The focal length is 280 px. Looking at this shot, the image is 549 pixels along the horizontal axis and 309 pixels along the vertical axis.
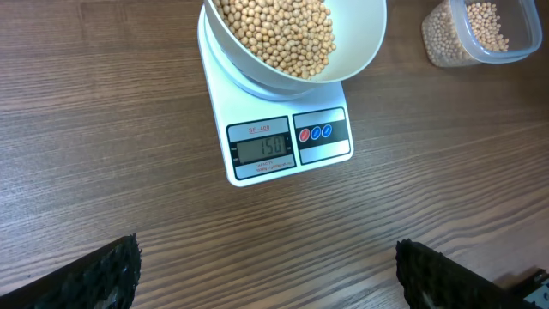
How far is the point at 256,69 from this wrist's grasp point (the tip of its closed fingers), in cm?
16.0

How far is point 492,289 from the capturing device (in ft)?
0.206

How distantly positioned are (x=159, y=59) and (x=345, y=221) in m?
0.270

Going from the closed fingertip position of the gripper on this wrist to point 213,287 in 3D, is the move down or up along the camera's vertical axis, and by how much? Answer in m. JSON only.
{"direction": "down", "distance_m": 0.094}

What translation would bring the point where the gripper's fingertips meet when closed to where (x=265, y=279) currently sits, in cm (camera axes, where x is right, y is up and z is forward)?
(-0.9, -9.5, 19.2)

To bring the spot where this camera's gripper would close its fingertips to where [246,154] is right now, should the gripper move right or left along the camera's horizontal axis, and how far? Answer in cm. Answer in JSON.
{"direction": "left", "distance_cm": 2.8}

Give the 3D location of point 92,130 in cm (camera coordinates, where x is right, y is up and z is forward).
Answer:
(-16.5, 2.2, 24.8)

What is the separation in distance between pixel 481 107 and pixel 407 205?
8.91 inches

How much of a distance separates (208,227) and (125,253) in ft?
0.630

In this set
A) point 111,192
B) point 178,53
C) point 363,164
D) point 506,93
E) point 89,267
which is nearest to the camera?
point 89,267

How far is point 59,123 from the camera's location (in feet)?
0.789

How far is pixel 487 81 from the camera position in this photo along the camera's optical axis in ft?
1.500

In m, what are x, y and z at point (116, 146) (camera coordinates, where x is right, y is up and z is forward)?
(-0.146, 0.008, 0.254)

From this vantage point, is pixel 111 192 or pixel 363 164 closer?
pixel 111 192

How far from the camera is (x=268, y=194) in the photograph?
0.300m

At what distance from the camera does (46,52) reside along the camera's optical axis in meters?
0.244

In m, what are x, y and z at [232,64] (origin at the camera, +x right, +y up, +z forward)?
(-0.041, 0.085, 0.262)

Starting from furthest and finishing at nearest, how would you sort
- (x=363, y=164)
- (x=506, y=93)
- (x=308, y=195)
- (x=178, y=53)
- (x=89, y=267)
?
(x=506, y=93) > (x=363, y=164) > (x=308, y=195) > (x=178, y=53) > (x=89, y=267)

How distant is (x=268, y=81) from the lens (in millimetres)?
234

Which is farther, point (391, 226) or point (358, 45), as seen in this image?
point (391, 226)

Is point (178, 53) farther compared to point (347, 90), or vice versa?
point (347, 90)

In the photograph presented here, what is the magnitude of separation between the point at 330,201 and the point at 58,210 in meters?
0.264

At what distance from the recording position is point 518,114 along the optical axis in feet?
1.562

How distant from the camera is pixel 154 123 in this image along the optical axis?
10.56 inches

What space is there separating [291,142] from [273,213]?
0.078m

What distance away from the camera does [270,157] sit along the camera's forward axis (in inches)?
11.34

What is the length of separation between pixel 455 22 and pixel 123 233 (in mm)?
444
